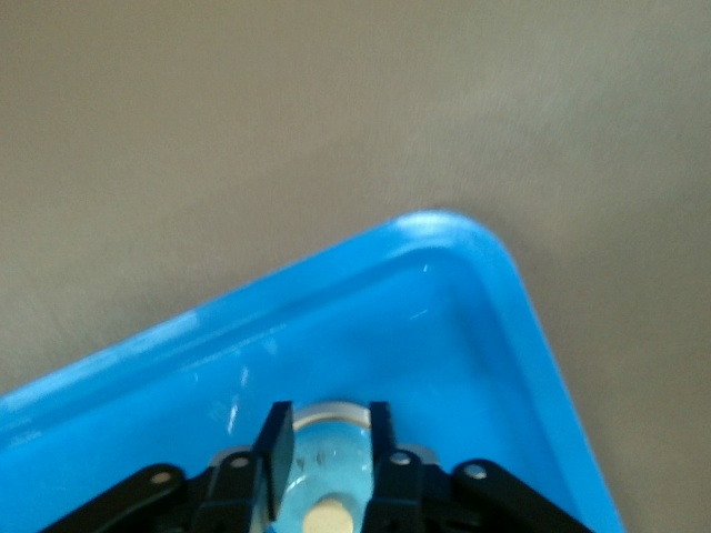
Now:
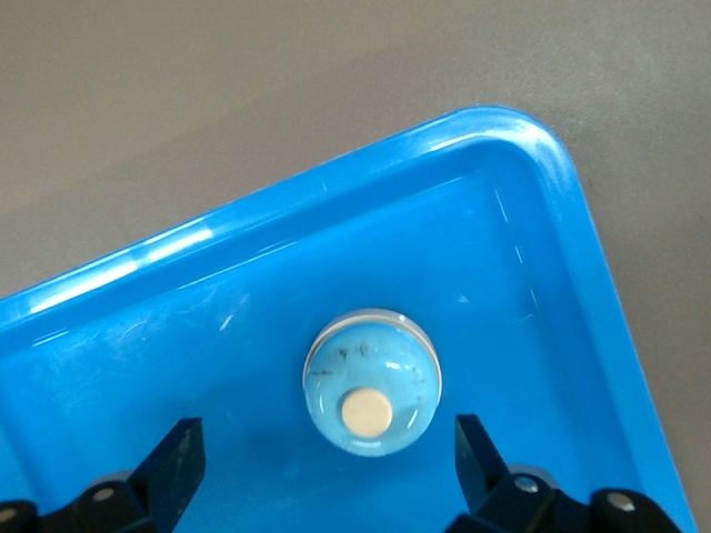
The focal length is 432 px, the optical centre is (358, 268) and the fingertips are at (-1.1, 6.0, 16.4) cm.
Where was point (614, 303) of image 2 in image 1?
[563, 396]
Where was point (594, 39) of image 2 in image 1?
[528, 131]
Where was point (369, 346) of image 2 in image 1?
[325, 454]
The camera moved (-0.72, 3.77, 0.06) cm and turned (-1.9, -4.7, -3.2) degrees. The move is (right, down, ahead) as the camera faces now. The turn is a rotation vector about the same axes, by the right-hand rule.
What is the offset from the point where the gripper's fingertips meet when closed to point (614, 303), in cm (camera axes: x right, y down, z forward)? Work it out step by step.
In image 1: (563, 396)
Lens distortion: small
Without the rotation = (563, 396) rotated by (1.9, 4.7, 3.2) degrees = (598, 398)
Disparity in y = 398 - 303 = 95 px
Pixels from centre = 398 - 268 = 130 px
Depth = (focal length * move down - pixels from centre * move ahead) / disparity = (432 * 3.77 - 130 * 0.06) / 95 = (1628.64 - 7.8) / 95 = 1620.84 / 95 = 17.1 cm
Right of the camera: about 10.3 cm
Down from the camera: about 1.4 cm
From the fingertips = (right, down, depth) - fingertips = (10.3, 1.4, 17.1) - (-1.1, 6.0, 16.4) = (11.4, -4.6, 0.7) cm
Would closing now pinch that exact spot? no
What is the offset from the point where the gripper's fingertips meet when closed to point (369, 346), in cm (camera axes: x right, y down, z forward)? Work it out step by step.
In image 1: (325, 454)
Lens distortion: small
Without the rotation = (325, 454) rotated by (1.9, 4.7, 3.2) degrees = (351, 435)
Disparity in y = 435 - 346 = 89 px
Pixels from centre = 435 - 268 = 167 px
Depth = (focal length * move down - pixels from centre * move ahead) / disparity = (432 * 3.77 - 167 * 0.06) / 89 = (1628.64 - 10.02) / 89 = 1618.62 / 89 = 18.2 cm
Right of the camera = (x - centre x) * depth / focal length = (369 - 358) * 18.2 / 432 = 0.5 cm
Down from the camera = (y - centre y) * depth / focal length = (346 - 268) * 18.2 / 432 = 3.3 cm
From the fingertips = (right, down, depth) - fingertips = (0.5, 3.3, 18.2) - (-1.1, 6.0, 16.4) = (1.6, -2.7, 1.8) cm
Would closing now pinch that exact spot? no
